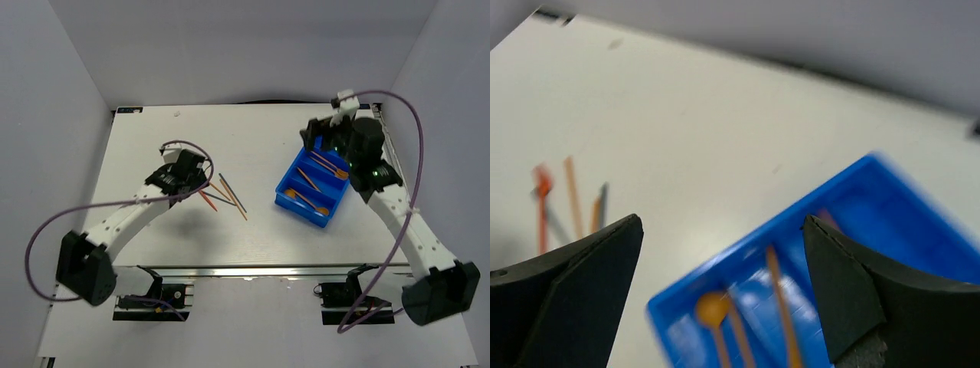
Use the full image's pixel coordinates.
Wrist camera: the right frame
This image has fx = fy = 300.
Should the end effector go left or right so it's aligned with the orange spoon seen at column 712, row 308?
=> Left.
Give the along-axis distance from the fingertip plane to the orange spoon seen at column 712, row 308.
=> Roughly 0.043 m.
